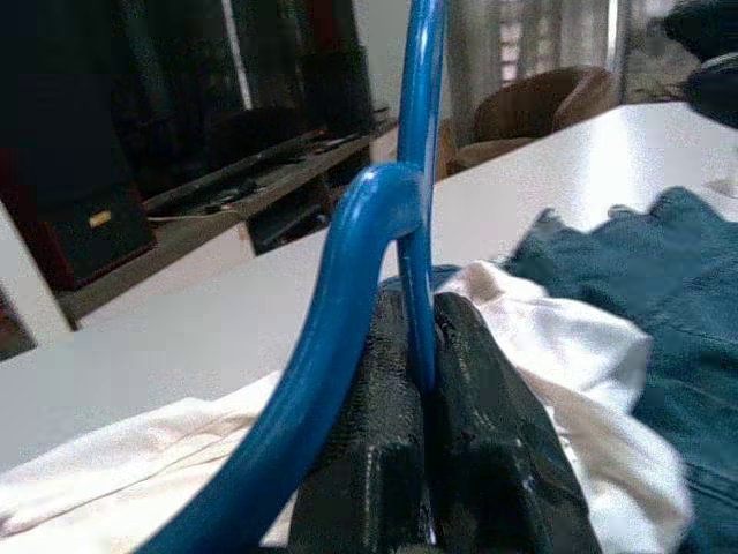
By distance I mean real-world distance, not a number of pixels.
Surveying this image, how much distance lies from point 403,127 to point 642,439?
0.534 ft

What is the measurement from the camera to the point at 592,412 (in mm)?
183

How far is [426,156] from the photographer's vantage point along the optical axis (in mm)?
71

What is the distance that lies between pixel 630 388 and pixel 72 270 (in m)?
0.979

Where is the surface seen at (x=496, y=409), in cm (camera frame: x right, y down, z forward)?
(1.6, 1.8, 6.3)

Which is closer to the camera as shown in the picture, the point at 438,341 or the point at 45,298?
the point at 438,341

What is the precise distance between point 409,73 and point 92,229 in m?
1.037

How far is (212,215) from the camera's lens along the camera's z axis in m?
1.229

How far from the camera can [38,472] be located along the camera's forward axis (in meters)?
0.260

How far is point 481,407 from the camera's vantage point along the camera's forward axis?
2.46 inches

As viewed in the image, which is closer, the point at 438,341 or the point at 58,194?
the point at 438,341

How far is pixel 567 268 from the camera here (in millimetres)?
330

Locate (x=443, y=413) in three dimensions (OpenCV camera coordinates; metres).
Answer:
(0.010, 0.019, 0.065)

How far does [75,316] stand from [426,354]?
984 mm

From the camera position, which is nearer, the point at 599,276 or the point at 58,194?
the point at 599,276

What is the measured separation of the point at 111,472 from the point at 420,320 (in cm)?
26.3

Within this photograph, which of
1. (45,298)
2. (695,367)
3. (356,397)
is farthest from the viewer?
(45,298)

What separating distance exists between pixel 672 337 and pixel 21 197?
0.998 meters

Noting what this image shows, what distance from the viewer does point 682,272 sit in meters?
0.301

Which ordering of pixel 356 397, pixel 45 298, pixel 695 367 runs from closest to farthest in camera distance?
pixel 356 397 → pixel 695 367 → pixel 45 298

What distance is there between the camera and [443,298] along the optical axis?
0.083 meters

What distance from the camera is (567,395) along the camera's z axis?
190mm

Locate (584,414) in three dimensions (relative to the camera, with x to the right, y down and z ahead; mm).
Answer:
(83, 54, 185)
